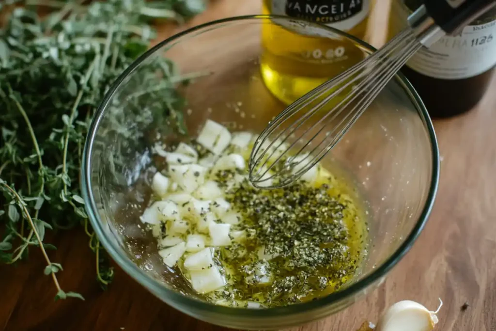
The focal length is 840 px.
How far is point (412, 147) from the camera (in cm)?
45.7
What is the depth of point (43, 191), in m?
0.46
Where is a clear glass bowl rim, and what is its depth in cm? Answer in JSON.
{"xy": [232, 310], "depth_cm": 38.1}
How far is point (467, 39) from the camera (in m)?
0.46
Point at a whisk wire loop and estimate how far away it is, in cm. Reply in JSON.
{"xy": [329, 121], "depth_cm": 44.9}
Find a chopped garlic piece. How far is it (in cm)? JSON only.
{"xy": [160, 212], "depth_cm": 47.3}
